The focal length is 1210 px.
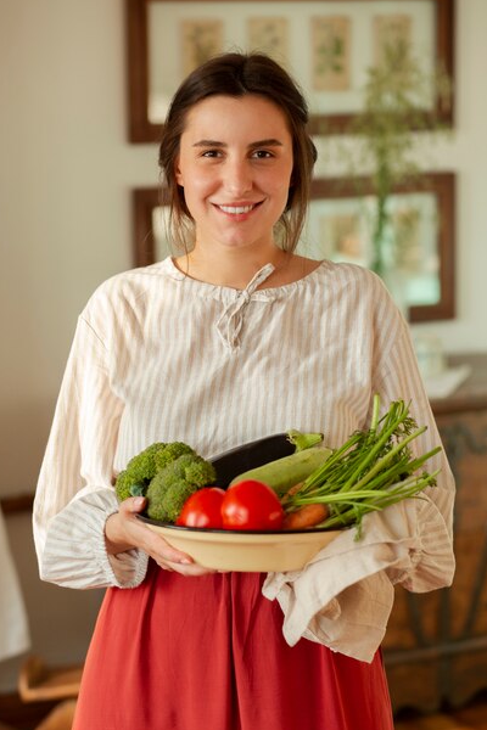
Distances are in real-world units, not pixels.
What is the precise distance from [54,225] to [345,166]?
35.1 inches

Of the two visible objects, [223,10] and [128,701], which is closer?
[128,701]

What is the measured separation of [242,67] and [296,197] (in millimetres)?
215

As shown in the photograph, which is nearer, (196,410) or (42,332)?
(196,410)

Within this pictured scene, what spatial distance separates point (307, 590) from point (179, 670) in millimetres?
261

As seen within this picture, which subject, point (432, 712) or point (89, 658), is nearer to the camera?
point (89, 658)

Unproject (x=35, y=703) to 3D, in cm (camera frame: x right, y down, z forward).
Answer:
(-58, 95, 338)

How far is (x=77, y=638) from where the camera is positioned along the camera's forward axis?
339 centimetres

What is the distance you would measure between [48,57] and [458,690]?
6.92ft

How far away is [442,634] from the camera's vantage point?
11.2 feet

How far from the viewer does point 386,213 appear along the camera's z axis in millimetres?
3500

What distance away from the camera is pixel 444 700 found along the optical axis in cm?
359

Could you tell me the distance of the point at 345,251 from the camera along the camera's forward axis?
140 inches

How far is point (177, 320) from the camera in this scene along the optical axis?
1.72m

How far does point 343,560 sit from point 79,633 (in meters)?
2.12

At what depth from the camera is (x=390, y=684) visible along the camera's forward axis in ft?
11.1

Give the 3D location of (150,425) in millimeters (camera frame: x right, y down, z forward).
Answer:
(-129, 84, 1678)

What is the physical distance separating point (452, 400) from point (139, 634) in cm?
175

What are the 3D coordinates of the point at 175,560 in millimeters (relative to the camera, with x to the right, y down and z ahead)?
(-82, 236, 1460)

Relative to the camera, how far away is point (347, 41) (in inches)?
137

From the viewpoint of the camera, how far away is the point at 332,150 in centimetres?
350
